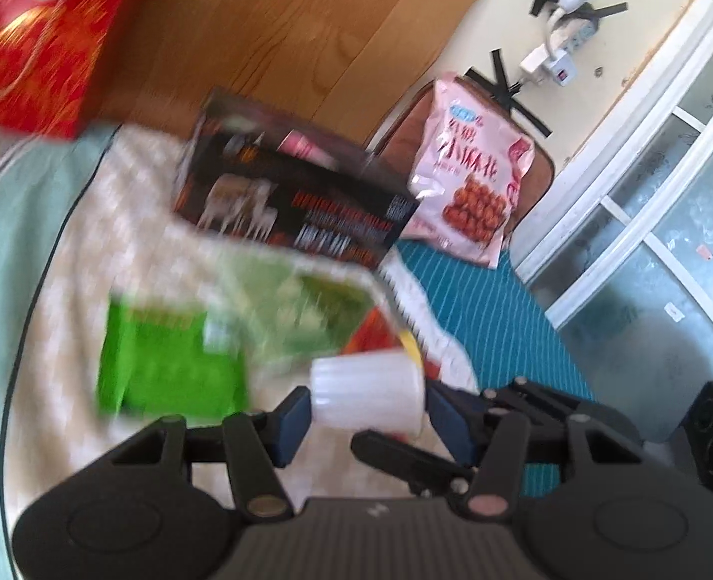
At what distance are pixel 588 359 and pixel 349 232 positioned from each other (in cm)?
52.8

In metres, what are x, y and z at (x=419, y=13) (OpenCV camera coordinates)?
(0.070, -0.335, 0.354)

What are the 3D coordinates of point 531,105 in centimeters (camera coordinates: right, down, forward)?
(28.8, -31.5, 52.5)

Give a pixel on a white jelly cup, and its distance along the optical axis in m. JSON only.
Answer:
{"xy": [368, 391], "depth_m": 0.140}

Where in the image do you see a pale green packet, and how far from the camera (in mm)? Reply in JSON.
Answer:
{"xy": [298, 304], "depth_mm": 232}

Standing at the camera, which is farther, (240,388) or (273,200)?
(273,200)

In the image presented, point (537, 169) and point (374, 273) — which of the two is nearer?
point (374, 273)

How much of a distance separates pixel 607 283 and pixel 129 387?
0.70 meters

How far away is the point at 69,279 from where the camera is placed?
16.4 cm

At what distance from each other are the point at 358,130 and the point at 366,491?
1.459 feet

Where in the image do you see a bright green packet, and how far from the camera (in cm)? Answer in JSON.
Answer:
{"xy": [168, 359], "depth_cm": 15.5}

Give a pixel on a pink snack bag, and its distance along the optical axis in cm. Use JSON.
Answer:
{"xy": [473, 184], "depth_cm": 46.0}

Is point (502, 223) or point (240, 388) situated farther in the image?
point (502, 223)

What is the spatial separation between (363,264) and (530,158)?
39.8cm

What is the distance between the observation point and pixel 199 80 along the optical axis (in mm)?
354

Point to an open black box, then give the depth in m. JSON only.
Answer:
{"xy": [293, 204], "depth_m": 0.280}

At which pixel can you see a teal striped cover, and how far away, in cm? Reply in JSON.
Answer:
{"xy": [493, 314], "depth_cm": 43.5}

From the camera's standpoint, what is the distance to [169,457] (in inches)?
2.82

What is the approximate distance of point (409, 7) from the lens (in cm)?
34.8

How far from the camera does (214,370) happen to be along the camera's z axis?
0.549 ft

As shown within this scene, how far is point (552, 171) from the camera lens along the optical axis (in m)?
0.63

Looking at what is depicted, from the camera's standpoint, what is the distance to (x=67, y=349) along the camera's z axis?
5.46 inches

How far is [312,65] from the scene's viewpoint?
0.39 metres
